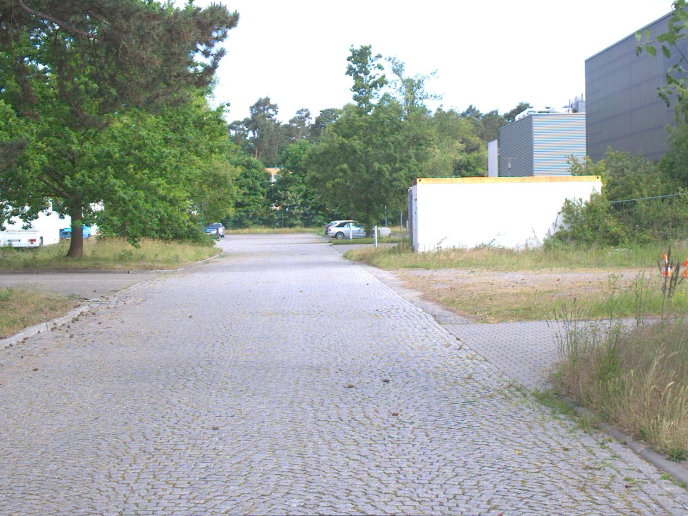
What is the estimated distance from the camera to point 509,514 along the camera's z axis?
7.97 m

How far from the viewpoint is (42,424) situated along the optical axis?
11503mm

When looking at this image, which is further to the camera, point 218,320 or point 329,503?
point 218,320

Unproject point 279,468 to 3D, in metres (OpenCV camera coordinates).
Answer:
(-0.40, 1.31, 9.21)

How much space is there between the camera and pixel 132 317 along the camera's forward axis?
2447cm

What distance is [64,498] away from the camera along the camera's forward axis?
836 centimetres

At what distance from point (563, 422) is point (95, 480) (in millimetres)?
4251

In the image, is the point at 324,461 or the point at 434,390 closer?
the point at 324,461

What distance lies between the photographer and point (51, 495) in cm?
845

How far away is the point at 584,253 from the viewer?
45.5 metres

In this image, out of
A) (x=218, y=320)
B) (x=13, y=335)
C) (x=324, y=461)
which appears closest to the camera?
(x=324, y=461)

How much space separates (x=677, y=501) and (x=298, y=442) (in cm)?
292

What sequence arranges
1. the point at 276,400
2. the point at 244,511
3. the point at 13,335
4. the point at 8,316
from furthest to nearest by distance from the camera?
the point at 8,316, the point at 13,335, the point at 276,400, the point at 244,511

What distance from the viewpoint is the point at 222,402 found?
42.0ft

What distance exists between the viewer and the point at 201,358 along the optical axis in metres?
16.6

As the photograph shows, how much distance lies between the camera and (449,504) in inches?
323

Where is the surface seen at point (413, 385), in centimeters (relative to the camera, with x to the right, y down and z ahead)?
(65, 120, 1388)

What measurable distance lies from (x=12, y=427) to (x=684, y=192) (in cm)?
3999

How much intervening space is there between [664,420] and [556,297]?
1720 centimetres

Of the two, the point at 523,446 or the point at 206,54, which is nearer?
the point at 523,446

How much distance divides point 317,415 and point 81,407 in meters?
2.19

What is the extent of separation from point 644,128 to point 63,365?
200ft

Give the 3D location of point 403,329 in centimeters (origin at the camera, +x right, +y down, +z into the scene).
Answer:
(83, 99, 2062)
